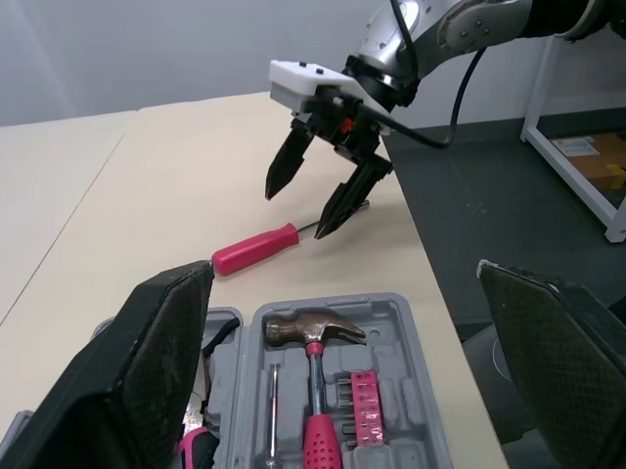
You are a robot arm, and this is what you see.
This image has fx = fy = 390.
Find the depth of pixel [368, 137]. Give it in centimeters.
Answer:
29.1 cm
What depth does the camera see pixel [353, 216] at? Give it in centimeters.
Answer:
39.0 cm
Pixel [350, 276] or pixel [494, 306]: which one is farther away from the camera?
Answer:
pixel [350, 276]
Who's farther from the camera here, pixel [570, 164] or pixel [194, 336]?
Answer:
pixel [570, 164]
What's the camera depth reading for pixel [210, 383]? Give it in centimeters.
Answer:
26.5 cm
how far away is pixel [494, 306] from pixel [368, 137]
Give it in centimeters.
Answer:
21.7 cm
